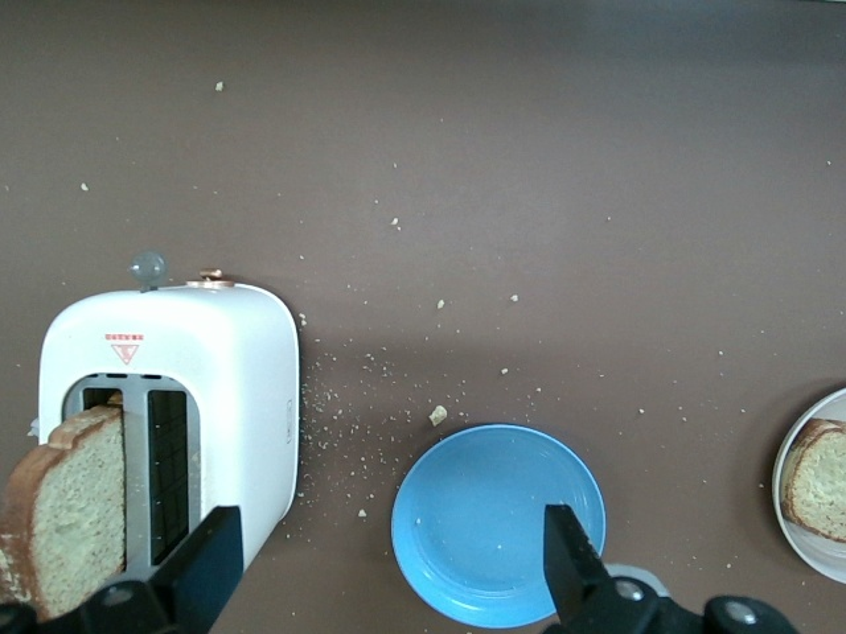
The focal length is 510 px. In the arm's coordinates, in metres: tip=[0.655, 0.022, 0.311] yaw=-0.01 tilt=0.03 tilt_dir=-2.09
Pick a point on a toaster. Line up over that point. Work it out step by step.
Toaster: at (198, 357)
Where the gripper would land: (421, 351)
Offset right in the picture ≈ -0.133 m
Offset up in the picture ≈ 0.026 m
Picture right, in the arm's axes = (cos(yaw), sin(yaw)) = (cos(-0.01), sin(-0.01)) = (1.000, -0.010)
Picture up, in the arm's axes = (-sin(yaw), cos(yaw)) = (0.010, 1.000)
Move = offset right × picture right + offset up × picture up = -0.133 × (1.000, -0.010) + 0.026 × (0.010, 1.000) = (-0.133, 0.027) m
Goal = tip + move = (0.655, 0.022) + (-0.133, 0.027) = (0.522, 0.049) m
Distance to move = √((-0.133)² + 0.027²) = 0.136 m
Lined up to begin with (within 0.02 m)? 0.136 ≥ 0.02, so no
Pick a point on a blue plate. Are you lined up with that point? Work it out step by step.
Blue plate: at (471, 501)
Where the gripper would land: (421, 351)
Offset right in the picture ≈ 0.044 m
Offset up in the picture ≈ -0.145 m
Picture right, in the arm's axes = (cos(yaw), sin(yaw)) = (cos(-0.01), sin(-0.01)) = (1.000, -0.010)
Picture up, in the arm's axes = (-sin(yaw), cos(yaw)) = (0.010, 1.000)
Move = offset right × picture right + offset up × picture up = 0.044 × (1.000, -0.010) + (-0.145) × (0.010, 1.000) = (0.043, -0.145) m
Goal = tip + move = (0.655, 0.022) + (0.043, -0.145) = (0.698, -0.123) m
Distance to move = √(0.043² + (-0.145)²) = 0.151 m
Lined up (within 0.02 m)? 0.151 ≥ 0.02, so no
